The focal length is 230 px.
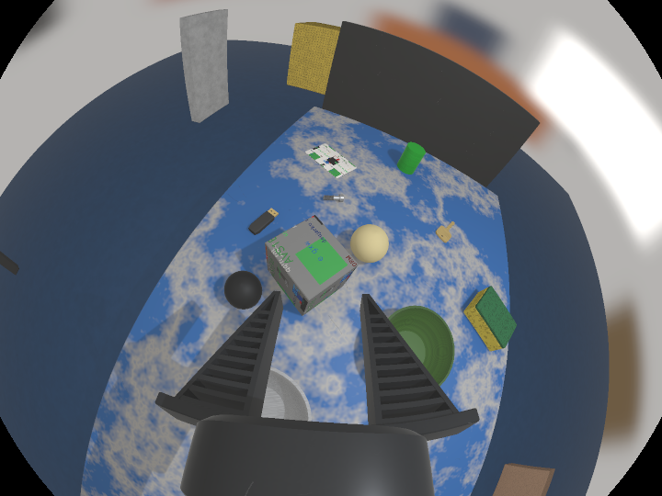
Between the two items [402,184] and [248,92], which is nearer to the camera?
[402,184]

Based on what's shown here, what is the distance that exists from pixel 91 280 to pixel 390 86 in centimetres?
168.9

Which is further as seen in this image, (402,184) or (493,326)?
(402,184)

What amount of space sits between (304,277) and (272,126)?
1.873 meters

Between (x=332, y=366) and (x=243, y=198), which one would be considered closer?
(x=332, y=366)

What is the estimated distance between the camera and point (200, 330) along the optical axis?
0.735 feet

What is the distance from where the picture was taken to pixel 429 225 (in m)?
0.372

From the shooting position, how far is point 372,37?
14.82 inches

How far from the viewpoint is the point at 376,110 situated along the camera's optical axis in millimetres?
543

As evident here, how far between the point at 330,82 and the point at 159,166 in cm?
147.3

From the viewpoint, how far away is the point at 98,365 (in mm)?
634

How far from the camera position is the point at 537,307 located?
136.6cm

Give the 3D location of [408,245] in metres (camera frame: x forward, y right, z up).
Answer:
(0.341, 0.119, 0.004)

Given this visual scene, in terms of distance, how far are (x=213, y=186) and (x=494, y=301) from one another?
148.0cm

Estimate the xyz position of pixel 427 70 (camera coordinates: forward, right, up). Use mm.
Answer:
(400, 227, 421)

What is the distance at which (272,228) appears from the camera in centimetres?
30.8

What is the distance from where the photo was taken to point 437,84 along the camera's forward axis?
0.418m
